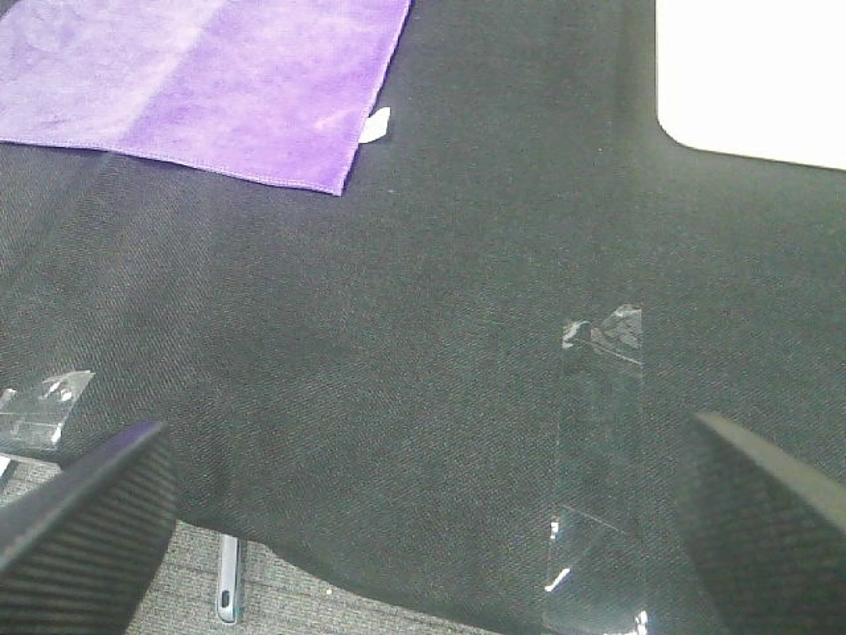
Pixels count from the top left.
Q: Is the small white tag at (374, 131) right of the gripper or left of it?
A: left
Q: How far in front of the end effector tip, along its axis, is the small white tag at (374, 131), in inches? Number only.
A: 14.6
